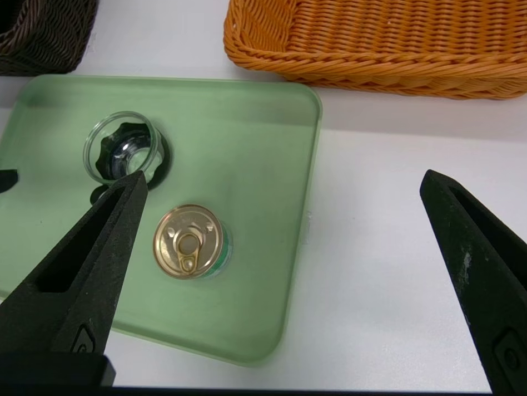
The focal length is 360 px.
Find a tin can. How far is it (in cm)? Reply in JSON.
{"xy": [193, 240], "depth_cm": 31.6}
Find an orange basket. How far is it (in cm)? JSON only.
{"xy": [429, 29], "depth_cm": 35.3}
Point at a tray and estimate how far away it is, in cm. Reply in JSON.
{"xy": [239, 126], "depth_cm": 37.7}
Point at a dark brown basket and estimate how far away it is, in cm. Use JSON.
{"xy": [39, 48], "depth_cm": 39.1}
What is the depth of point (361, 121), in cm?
35.1
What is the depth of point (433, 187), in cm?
11.1
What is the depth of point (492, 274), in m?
0.080
